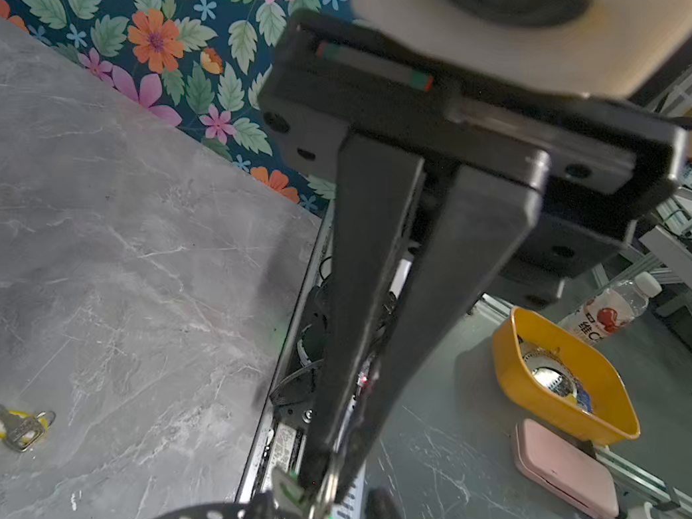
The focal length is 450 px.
> In standard image coordinates, is the x value of the pink case @ 550,460 less than half the image width?
no
> In a horizontally flipped print of this photo, which half, right or left, should you tell a friend to check for the yellow tray @ 608,426?
left
